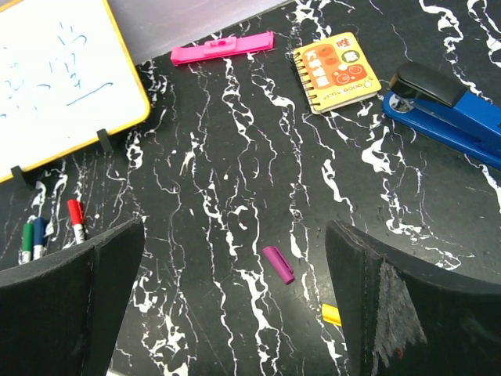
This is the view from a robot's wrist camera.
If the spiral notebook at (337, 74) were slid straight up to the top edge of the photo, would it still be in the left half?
no
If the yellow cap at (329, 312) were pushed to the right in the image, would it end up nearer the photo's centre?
no
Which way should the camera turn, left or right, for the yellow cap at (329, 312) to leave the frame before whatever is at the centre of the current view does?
left
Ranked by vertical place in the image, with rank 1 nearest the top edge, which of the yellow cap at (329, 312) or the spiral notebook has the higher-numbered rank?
the yellow cap
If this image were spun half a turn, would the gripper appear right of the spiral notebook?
yes
